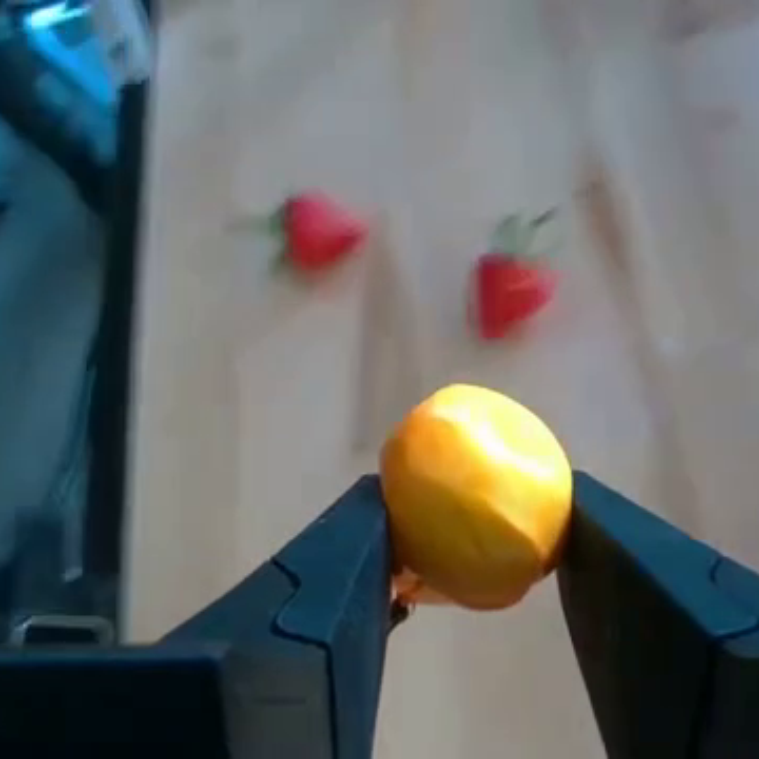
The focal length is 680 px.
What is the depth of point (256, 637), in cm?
5.8
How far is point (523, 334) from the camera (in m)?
0.275
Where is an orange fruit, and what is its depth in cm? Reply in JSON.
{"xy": [475, 500], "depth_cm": 8.8}
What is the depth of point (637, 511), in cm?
8.8
